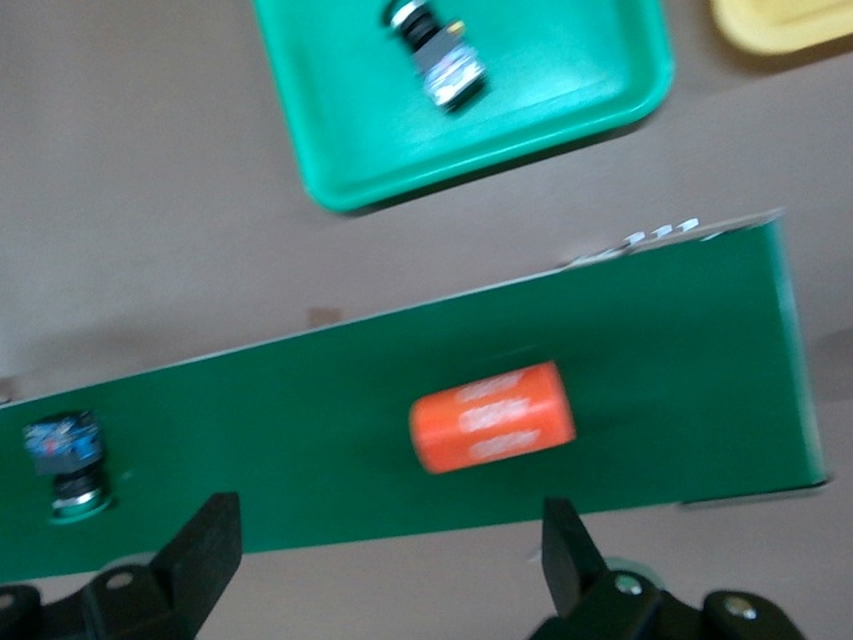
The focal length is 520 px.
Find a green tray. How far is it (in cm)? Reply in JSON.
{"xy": [579, 67], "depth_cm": 34.2}
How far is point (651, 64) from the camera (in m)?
0.315
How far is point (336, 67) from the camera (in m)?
0.379
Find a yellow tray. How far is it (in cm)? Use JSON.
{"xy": [765, 27], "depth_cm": 29.1}
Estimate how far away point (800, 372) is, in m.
0.281
